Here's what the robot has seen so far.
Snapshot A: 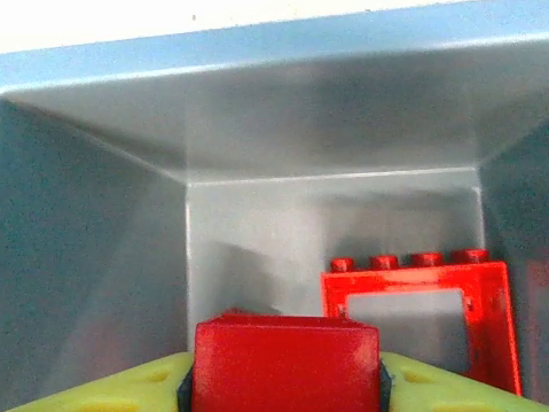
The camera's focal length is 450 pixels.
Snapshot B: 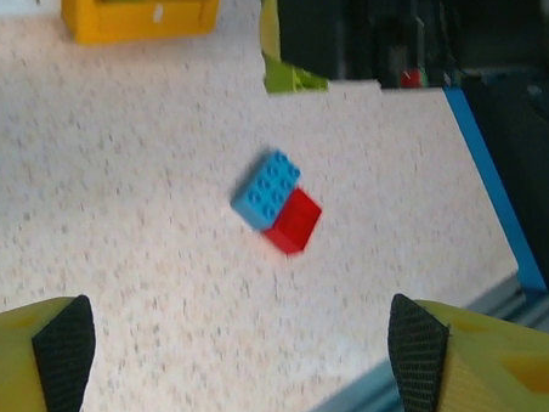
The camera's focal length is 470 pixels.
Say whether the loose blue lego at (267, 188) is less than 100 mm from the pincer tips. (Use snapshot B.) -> no
